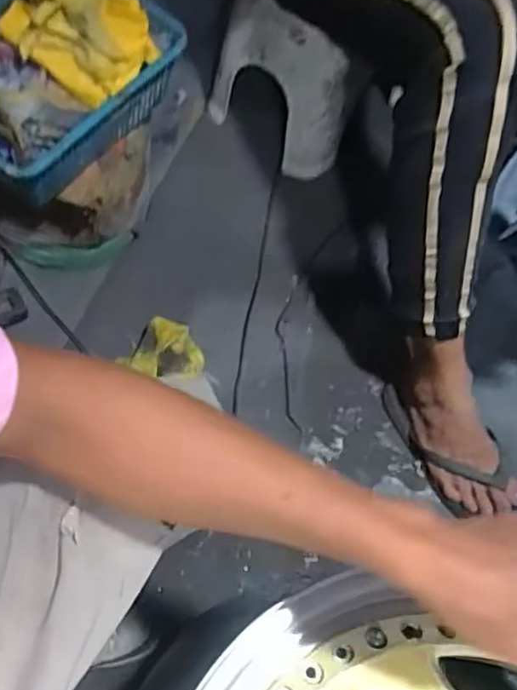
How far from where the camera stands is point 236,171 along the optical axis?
1117 mm

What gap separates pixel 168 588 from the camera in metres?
0.756

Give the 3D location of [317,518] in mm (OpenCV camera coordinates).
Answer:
(32, 97, 345)

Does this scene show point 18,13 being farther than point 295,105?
No

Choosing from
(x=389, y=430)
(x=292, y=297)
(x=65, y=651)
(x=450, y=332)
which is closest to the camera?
(x=65, y=651)

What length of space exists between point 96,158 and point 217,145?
343 millimetres

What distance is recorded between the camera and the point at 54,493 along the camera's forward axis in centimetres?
39.5

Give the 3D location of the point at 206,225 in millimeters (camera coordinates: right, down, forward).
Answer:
(-87, -180, 1048)

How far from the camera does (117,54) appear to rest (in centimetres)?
84.0

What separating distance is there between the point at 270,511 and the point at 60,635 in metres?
0.174

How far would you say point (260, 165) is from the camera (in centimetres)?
115.1

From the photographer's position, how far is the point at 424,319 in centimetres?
79.4

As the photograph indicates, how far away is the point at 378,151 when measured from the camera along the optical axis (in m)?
1.082

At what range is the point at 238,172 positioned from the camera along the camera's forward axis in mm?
1114

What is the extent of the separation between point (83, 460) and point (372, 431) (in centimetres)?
64.0

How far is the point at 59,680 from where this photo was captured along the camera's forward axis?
1.235 ft

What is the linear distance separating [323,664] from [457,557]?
0.552ft

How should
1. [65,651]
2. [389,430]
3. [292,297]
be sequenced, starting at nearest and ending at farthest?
[65,651] < [389,430] < [292,297]

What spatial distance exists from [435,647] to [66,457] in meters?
0.314

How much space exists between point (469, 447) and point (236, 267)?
1.425 feet

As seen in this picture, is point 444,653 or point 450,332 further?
point 450,332

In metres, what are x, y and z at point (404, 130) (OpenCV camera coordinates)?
(0.142, -0.208, 0.721)

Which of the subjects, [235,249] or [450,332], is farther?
[235,249]
